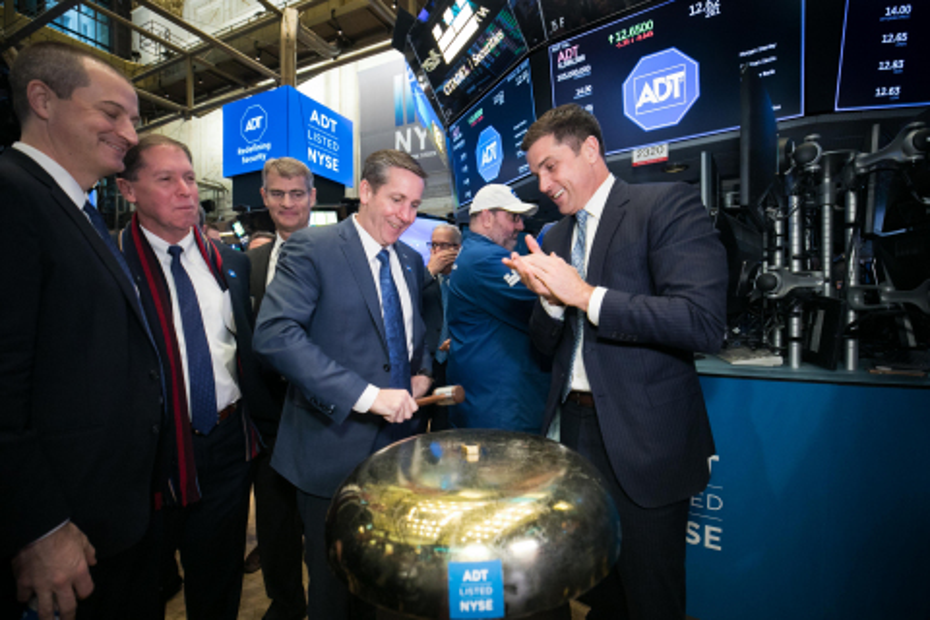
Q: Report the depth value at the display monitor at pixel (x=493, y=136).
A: approx. 300.2 centimeters
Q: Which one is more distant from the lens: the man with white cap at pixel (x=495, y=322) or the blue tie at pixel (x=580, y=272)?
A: the man with white cap
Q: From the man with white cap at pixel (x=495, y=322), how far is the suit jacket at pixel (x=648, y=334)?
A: approx. 75.8 centimeters
